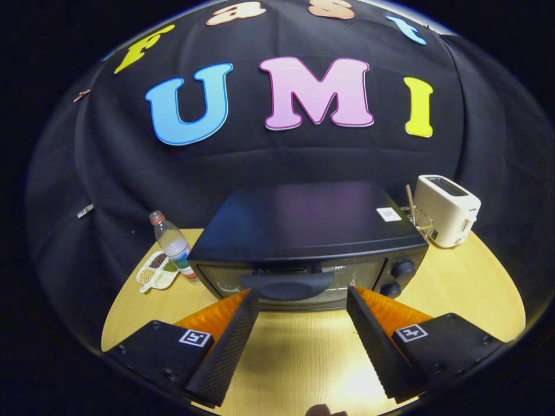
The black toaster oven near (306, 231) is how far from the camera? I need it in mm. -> From the lens, the black toaster oven near (306, 231) is about 235 mm away.
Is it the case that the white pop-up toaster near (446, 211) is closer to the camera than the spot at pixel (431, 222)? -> yep
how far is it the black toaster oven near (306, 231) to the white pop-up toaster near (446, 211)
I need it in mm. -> Measured in 3D, the distance from the black toaster oven near (306, 231) to the white pop-up toaster near (446, 211) is 372 mm.
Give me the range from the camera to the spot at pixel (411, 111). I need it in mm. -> The picture puts the spot at pixel (411, 111) at a depth of 510 mm.
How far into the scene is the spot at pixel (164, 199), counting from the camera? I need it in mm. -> The z-distance from the camera to the spot at pixel (164, 199) is 726 mm.
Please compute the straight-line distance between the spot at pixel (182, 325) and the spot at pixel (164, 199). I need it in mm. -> Between the spot at pixel (182, 325) and the spot at pixel (164, 199), the distance is 788 mm.
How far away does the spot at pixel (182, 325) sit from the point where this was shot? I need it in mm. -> The distance between the lens and the spot at pixel (182, 325) is 82 mm.
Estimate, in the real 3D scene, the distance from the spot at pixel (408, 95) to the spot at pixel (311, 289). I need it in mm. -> Taking depth into account, the spot at pixel (408, 95) and the spot at pixel (311, 289) are 825 mm apart.
